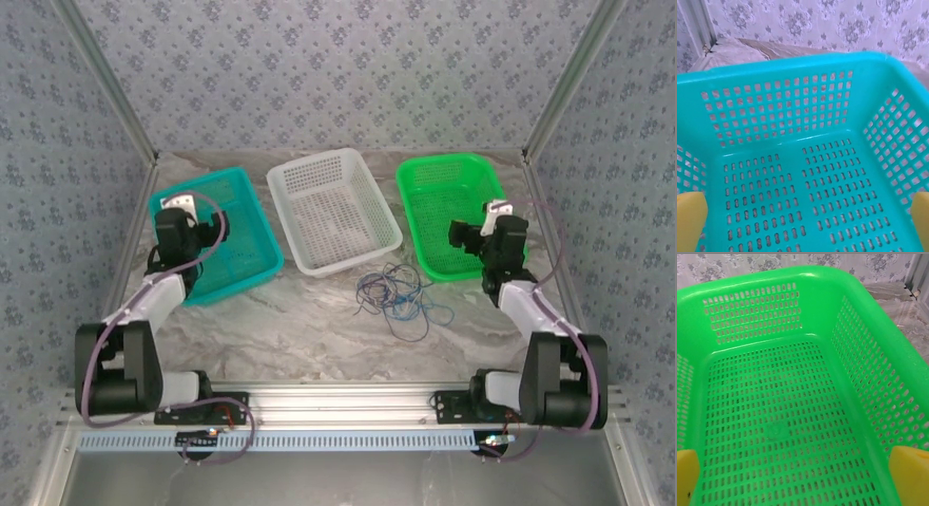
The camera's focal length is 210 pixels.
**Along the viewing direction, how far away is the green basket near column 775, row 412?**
Approximately 25.0 centimeters

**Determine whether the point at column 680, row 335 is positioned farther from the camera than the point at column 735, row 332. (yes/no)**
No

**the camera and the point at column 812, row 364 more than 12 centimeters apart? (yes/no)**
Yes

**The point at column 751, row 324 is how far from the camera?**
Approximately 30.4 centimeters

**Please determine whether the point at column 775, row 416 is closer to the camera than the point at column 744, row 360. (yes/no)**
Yes

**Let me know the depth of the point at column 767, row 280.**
Approximately 26.8 centimeters

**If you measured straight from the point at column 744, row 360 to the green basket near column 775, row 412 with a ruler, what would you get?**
Approximately 10.6 centimeters

